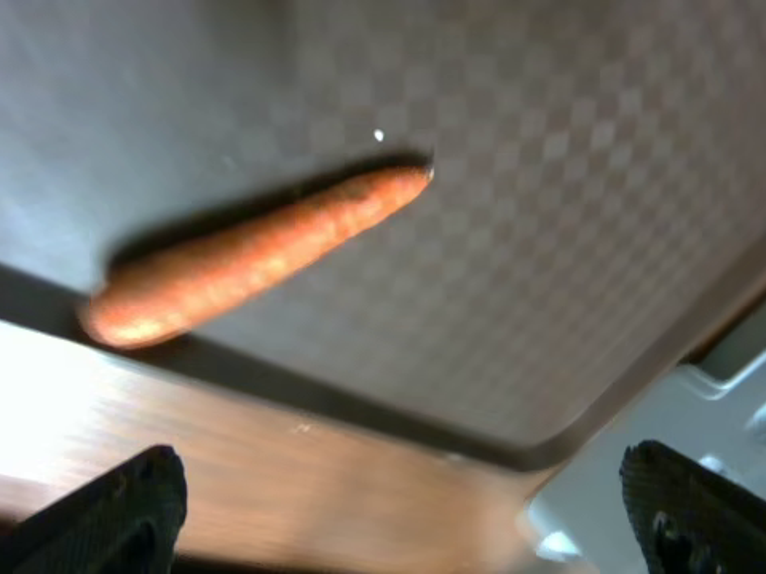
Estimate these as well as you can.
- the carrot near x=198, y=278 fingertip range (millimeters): 112
